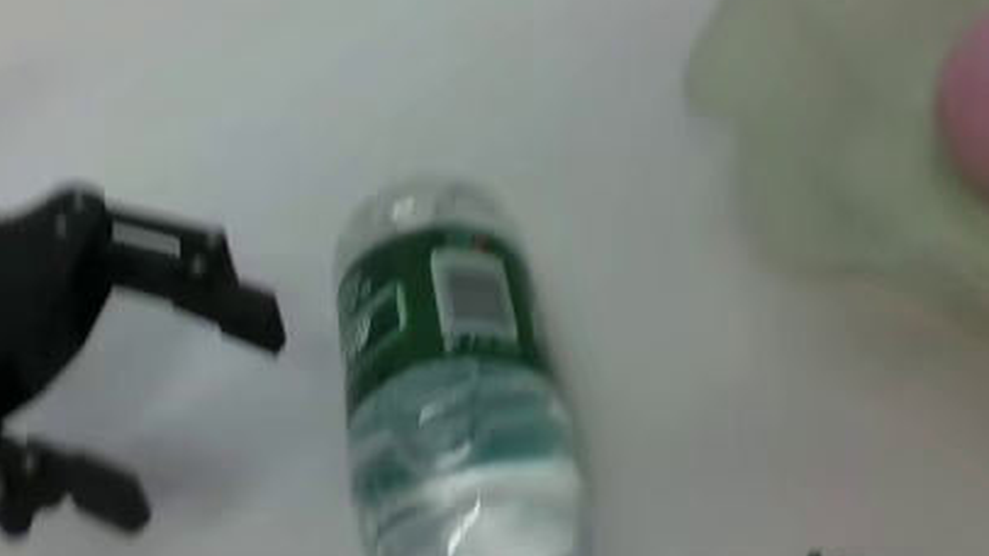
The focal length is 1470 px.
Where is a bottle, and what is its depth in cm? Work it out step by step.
Location: (464, 466)
Endpoints: (352, 492), (586, 475)
Size in pixels = √((586 - 352)² + (492 - 475)²) = 235 px
True size ≈ 5.9 cm
Distance = focal length · true size / size in pixels = 1470 · 5.9 / 235 = 36.9 cm
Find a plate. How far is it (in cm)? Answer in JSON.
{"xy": [817, 115], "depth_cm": 44.2}
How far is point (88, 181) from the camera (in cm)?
59.4
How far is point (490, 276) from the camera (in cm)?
40.4
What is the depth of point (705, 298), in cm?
44.3
